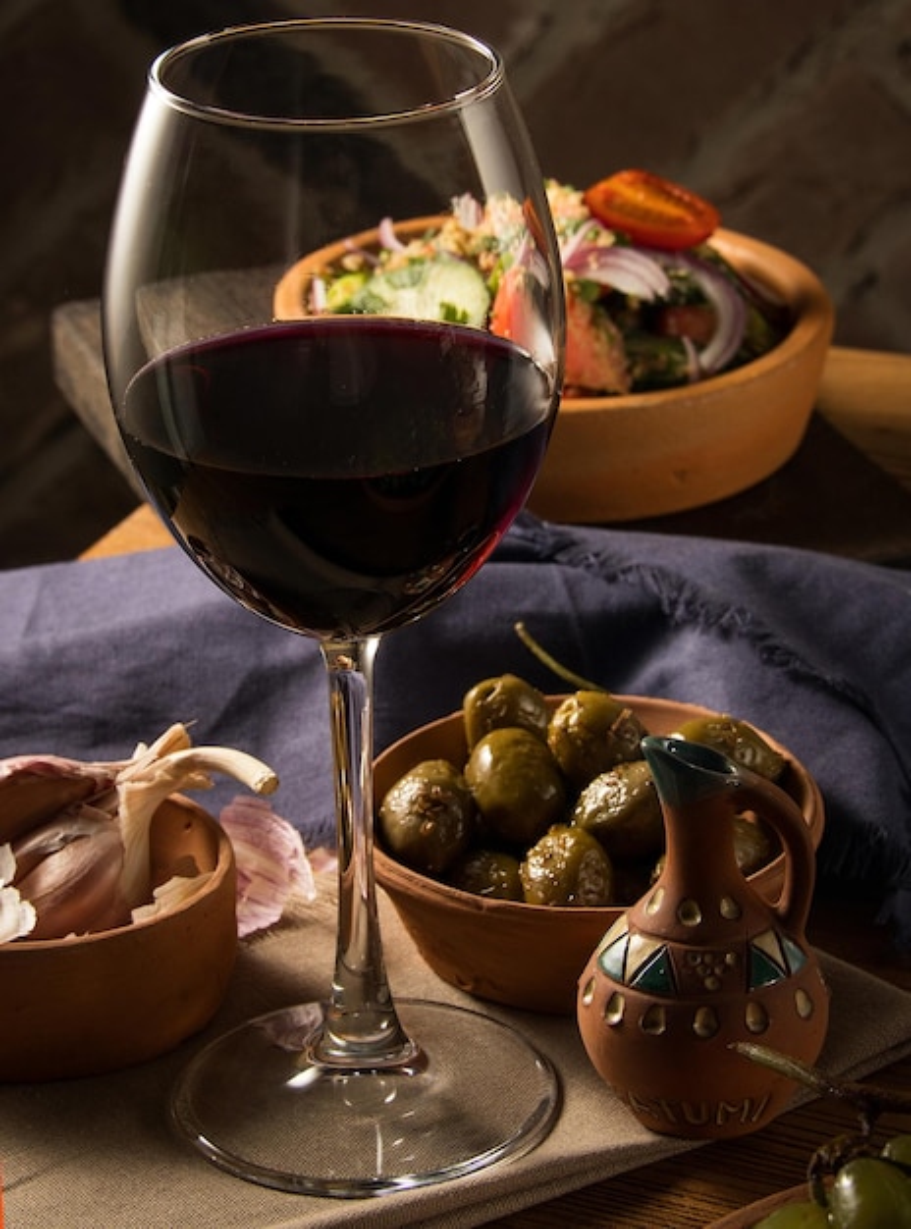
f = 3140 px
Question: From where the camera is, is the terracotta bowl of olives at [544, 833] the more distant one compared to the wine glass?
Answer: yes

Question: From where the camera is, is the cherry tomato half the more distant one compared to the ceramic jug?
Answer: yes

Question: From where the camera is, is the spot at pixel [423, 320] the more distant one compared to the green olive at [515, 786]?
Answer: no

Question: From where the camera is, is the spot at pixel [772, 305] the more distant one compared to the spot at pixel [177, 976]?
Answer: yes

